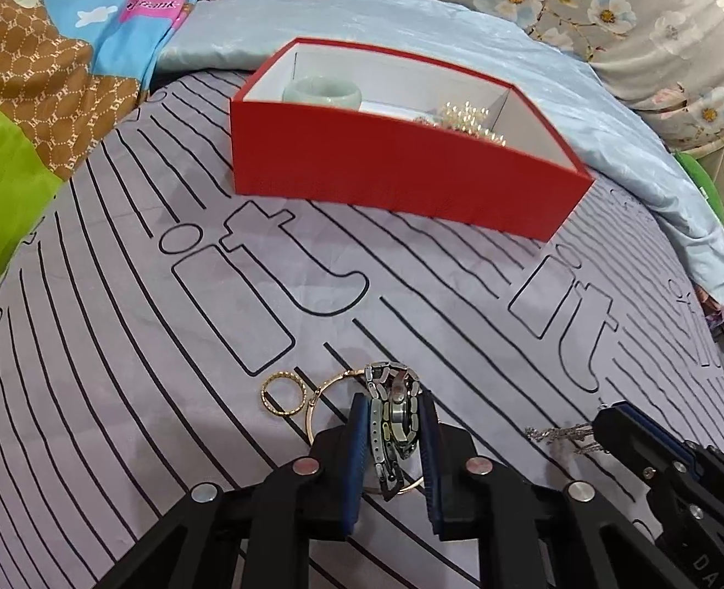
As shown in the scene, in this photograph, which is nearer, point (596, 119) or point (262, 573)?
point (262, 573)

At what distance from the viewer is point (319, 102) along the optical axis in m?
0.250

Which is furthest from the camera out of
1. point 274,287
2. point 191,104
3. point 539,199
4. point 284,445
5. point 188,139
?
point 191,104

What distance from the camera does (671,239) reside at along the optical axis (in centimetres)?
36.9

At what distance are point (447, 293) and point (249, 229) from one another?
119 mm

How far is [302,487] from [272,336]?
9.1 centimetres

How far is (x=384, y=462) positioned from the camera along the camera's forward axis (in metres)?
0.109

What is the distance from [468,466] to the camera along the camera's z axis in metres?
0.073

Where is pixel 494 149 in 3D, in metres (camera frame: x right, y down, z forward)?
(0.073, -0.083, 0.168)

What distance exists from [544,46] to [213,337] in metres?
1.156

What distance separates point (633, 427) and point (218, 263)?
0.707ft

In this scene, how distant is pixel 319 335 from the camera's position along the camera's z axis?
0.158m

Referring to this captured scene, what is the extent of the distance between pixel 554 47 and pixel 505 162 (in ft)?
3.634

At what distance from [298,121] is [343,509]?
0.562 ft

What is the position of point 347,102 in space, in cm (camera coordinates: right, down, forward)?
(-1.6, -16.8, 26.2)

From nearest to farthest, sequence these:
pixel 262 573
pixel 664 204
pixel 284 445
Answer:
1. pixel 262 573
2. pixel 284 445
3. pixel 664 204

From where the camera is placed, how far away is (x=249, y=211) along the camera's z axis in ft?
0.634

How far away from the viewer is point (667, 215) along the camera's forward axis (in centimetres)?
35.7

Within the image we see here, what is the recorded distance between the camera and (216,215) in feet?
0.612

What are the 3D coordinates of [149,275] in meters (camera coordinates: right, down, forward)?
(-0.115, -0.011, 0.156)

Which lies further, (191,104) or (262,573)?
(191,104)

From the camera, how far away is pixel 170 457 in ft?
0.373

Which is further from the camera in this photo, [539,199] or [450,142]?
[539,199]
